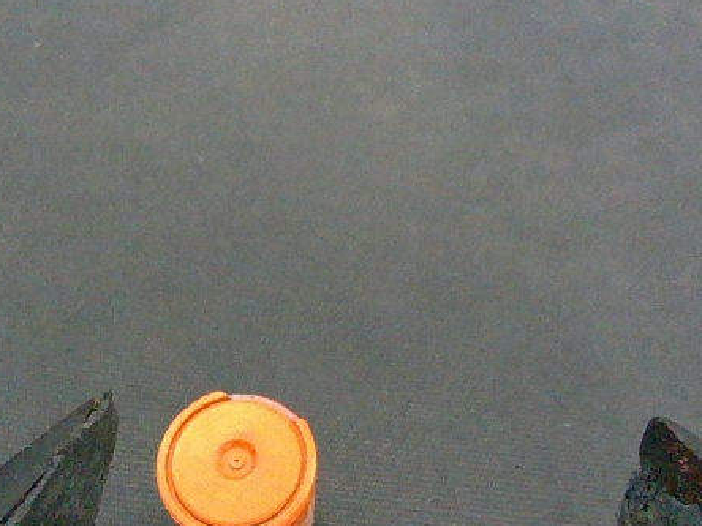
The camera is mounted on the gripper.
The gap from the gripper tips to the orange cap is around 3.7 inches.
